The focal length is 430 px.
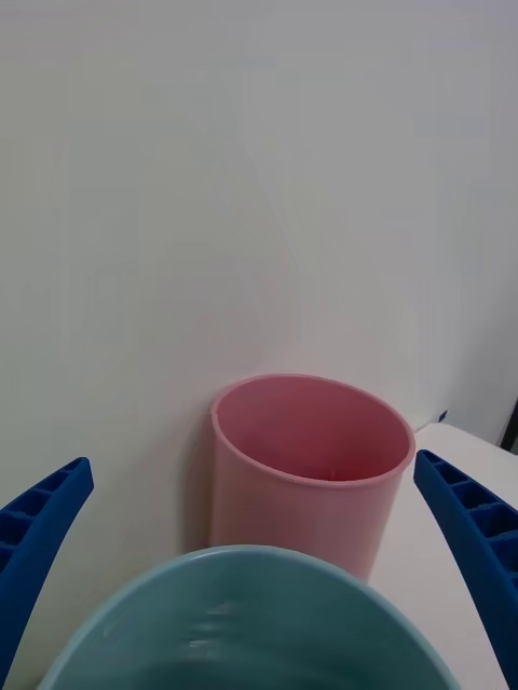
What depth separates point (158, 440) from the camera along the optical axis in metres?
0.351

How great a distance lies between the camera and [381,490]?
0.980ft

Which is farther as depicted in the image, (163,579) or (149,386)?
(149,386)

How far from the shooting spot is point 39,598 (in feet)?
1.062

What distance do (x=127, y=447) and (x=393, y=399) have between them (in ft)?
1.402

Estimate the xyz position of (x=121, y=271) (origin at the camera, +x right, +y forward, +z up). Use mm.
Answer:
(-90, 281, 51)

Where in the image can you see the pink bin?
(309, 475)

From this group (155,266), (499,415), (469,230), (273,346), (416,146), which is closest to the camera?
(155,266)

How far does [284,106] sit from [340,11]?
0.280 ft

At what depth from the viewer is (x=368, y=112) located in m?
0.386

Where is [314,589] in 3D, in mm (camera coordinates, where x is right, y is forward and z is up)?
(30, 222, -128)

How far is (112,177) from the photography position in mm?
257

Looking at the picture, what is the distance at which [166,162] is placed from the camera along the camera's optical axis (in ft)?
0.907

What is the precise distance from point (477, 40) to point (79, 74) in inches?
17.54

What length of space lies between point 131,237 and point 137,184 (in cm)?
3.3

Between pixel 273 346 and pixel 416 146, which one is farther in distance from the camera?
pixel 416 146

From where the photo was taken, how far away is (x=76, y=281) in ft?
0.863

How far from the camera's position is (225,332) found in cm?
36.3
